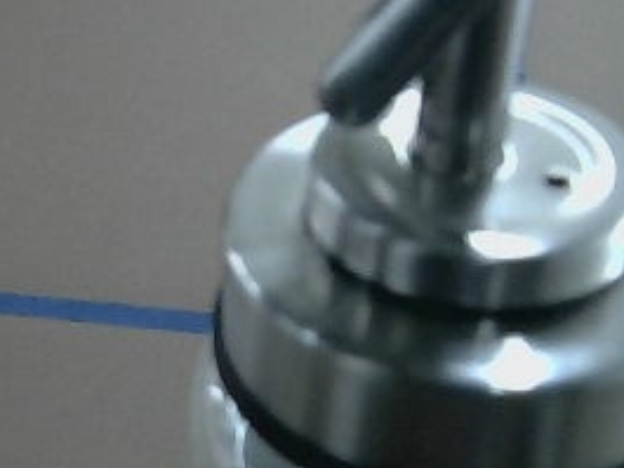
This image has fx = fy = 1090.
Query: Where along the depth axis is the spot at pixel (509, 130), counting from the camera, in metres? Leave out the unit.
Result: 0.114
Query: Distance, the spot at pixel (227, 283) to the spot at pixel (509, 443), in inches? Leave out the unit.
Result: 1.3
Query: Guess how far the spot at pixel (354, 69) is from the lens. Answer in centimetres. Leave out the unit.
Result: 10.3
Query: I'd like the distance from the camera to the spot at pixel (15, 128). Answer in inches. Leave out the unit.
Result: 16.9
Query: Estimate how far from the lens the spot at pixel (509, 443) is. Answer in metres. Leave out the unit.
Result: 0.101
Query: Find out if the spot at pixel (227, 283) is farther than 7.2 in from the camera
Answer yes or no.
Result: no
